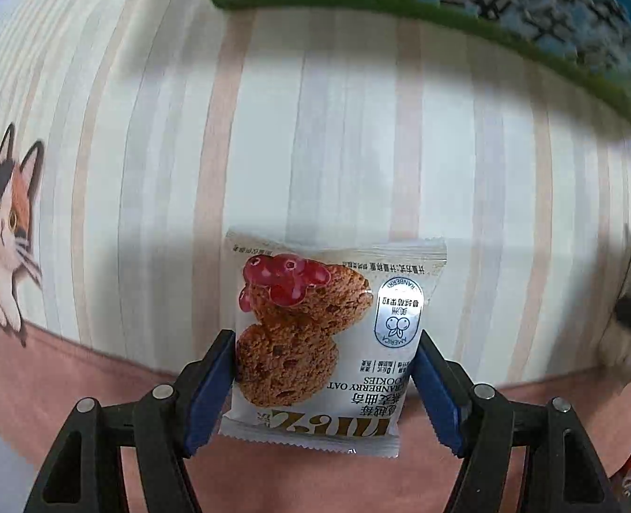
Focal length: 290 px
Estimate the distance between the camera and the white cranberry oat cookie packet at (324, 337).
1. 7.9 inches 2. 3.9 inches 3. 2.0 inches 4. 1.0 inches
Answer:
2
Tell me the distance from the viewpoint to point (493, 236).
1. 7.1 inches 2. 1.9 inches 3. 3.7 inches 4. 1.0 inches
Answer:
3
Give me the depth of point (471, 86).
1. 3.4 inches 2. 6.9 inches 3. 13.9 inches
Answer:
1
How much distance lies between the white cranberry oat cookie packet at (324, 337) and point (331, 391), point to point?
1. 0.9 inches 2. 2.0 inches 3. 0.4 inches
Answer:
1
